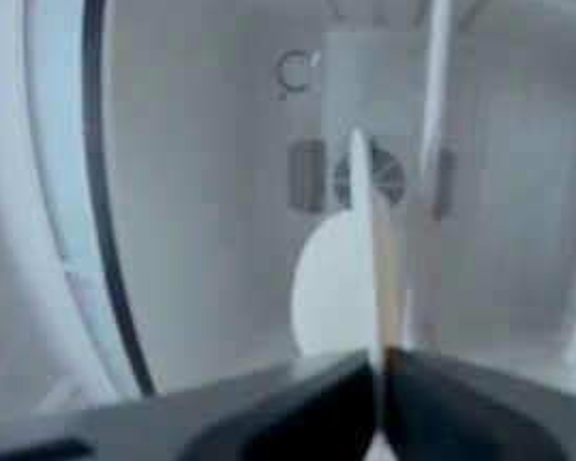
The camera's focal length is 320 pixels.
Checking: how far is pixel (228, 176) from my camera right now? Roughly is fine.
32 cm.
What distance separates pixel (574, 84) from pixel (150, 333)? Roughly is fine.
46 cm.
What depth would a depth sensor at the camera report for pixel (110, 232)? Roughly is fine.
21 cm.
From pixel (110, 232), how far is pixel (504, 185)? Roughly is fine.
37 cm.
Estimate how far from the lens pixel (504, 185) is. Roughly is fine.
30 cm.
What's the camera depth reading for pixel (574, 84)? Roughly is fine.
23 cm.
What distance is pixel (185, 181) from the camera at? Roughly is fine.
26 cm.
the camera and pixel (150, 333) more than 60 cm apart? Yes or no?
No.
